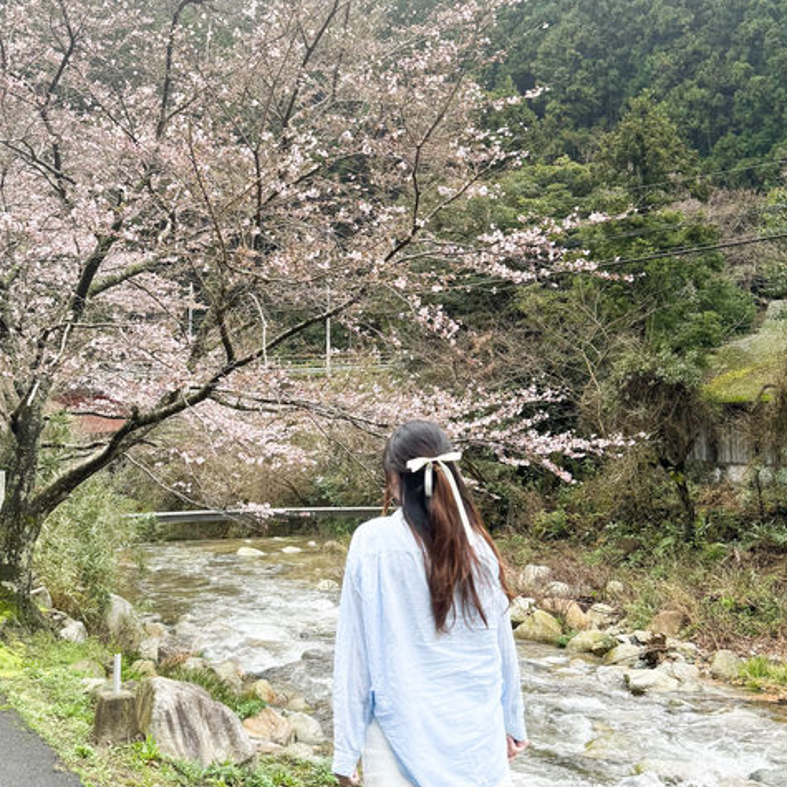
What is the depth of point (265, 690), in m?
7.86
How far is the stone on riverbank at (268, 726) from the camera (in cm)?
630.5
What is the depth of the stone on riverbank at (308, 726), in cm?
680.9
